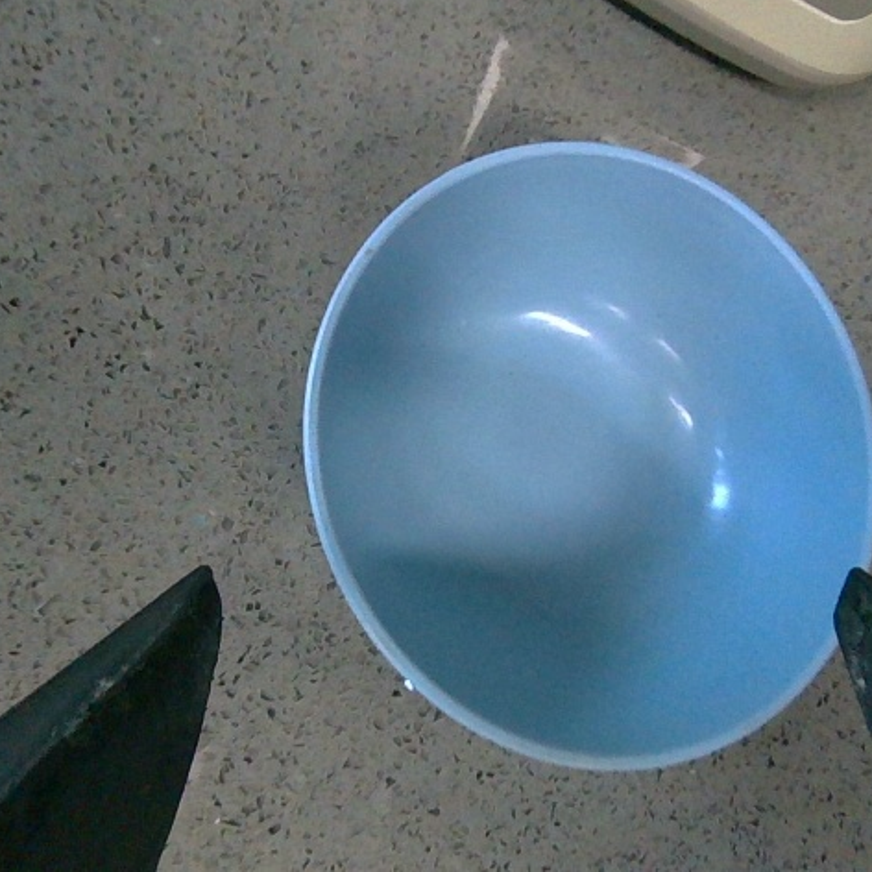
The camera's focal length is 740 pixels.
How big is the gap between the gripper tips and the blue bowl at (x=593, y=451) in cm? 11.6 centimetres
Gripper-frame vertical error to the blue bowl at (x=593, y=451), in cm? down 3.9 centimetres
